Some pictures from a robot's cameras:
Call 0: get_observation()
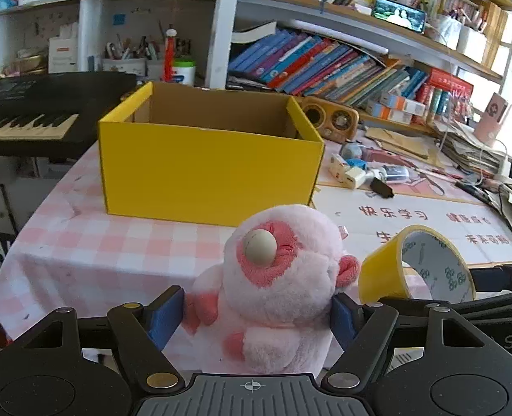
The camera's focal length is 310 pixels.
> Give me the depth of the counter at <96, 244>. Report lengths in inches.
11.7
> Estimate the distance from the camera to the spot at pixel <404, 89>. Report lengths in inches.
33.8
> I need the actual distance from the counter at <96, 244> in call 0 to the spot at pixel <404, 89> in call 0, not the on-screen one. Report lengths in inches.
37.5
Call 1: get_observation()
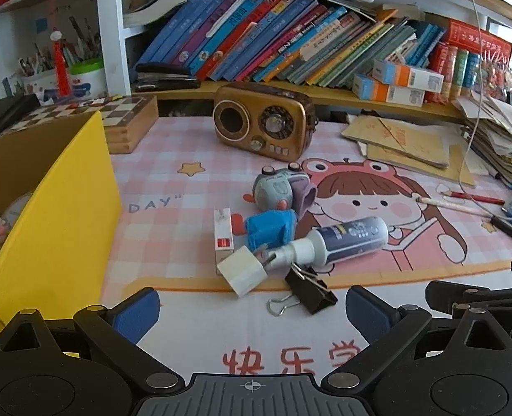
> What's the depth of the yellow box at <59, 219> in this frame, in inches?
6.8
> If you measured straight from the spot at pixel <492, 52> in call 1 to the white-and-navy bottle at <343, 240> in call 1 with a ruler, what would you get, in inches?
26.9
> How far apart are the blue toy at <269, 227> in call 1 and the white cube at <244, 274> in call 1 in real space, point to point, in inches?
2.2
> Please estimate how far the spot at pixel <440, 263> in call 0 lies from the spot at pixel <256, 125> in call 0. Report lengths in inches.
15.2
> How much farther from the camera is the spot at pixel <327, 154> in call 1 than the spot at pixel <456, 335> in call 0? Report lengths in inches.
14.4
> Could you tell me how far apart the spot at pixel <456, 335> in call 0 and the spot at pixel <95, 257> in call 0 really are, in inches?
12.1
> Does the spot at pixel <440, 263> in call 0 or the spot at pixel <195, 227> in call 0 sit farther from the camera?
spot at pixel <195, 227> in call 0
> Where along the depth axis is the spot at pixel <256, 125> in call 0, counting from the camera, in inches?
20.4
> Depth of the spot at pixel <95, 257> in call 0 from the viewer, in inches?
11.1
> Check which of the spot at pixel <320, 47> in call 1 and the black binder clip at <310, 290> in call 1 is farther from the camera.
spot at pixel <320, 47> in call 1
